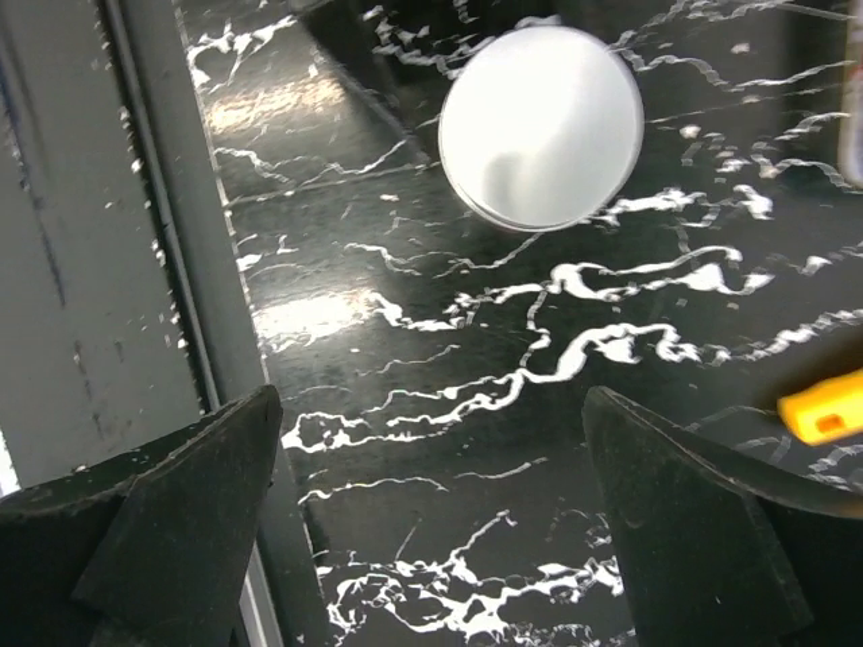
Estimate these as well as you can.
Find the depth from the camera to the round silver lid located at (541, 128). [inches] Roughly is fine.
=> 9 in
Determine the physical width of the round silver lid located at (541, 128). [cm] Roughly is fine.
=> 8 cm
